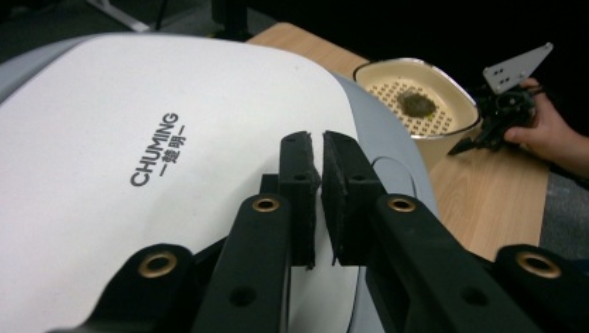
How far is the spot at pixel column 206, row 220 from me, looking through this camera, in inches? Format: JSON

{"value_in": 3.9}

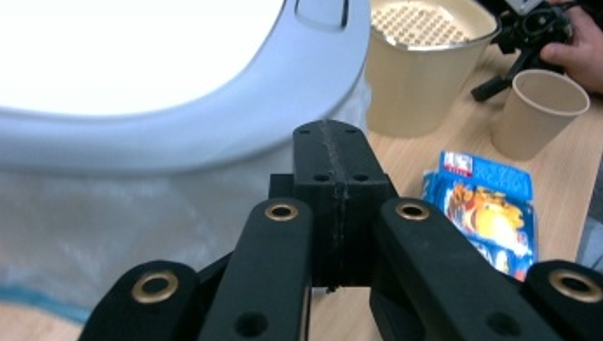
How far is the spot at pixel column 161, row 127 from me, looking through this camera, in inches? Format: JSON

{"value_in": 4.3}

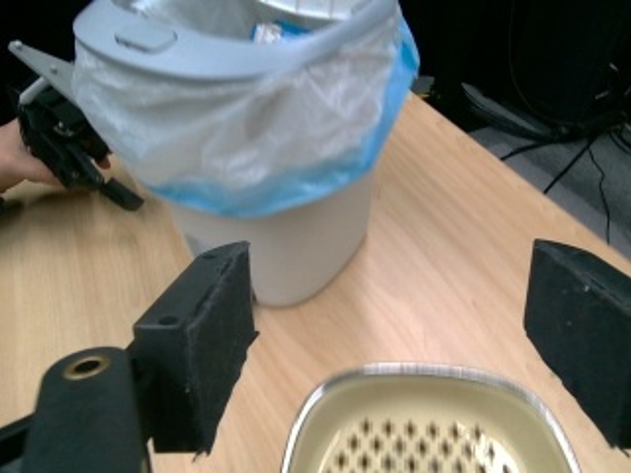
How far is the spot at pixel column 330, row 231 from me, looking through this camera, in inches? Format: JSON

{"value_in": 14.8}

